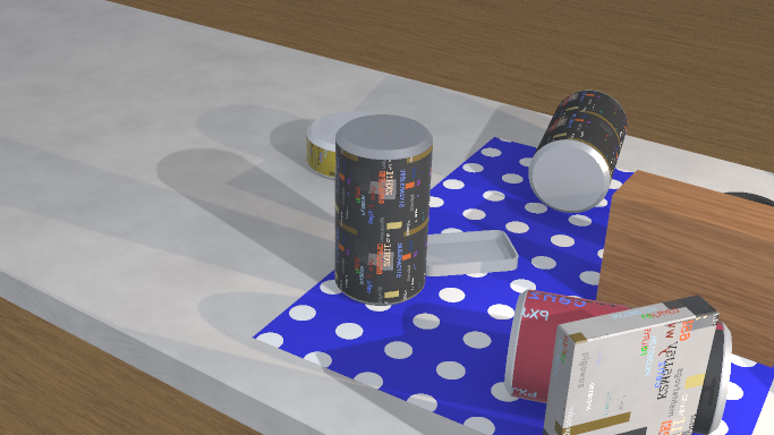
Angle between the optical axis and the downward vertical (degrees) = 60°
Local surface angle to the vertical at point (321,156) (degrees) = 0°
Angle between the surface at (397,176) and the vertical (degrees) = 0°
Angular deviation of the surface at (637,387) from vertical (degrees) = 0°
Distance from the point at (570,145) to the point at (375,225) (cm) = 21.1 cm
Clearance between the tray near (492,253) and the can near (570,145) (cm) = 6.4 cm
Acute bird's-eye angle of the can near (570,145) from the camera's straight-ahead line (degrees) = 18°
